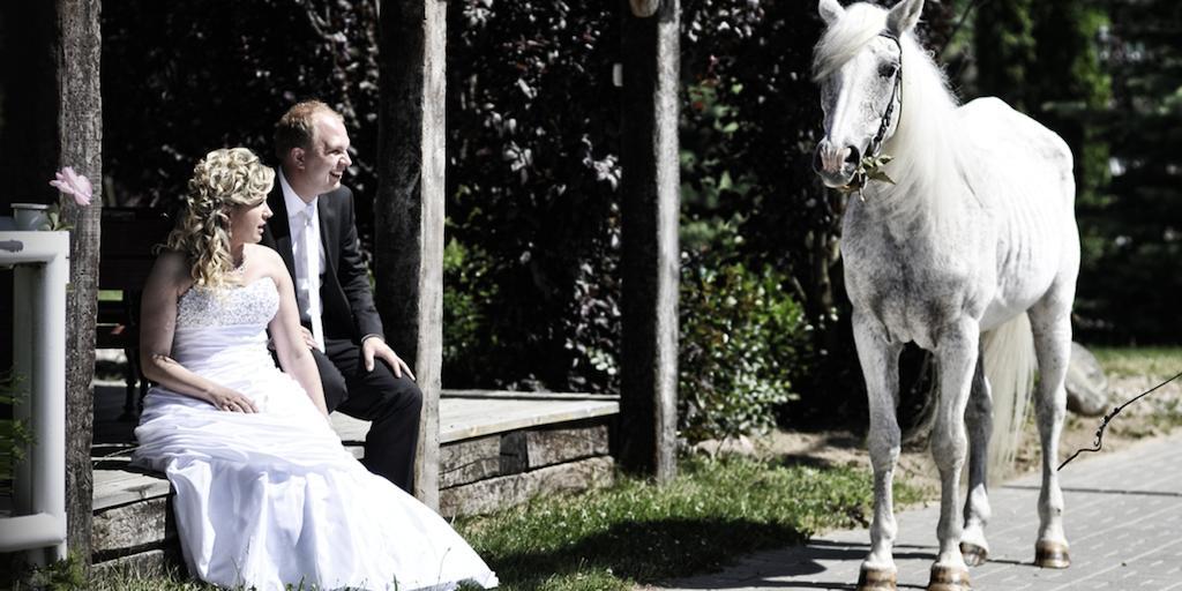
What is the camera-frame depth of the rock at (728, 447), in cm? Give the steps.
Edge pixels: (693, 446), (755, 445)
Actual span parallel to the image plane ≈ 37.5 cm
Span in pixels = √((755 − 693)² + (446 − 445)²) = 62 px
Focal length ≈ 3030 px
Depth = focal length × actual span ÷ span in pixels = 3030 × 37.5 ÷ 62 = 1832.7 cm
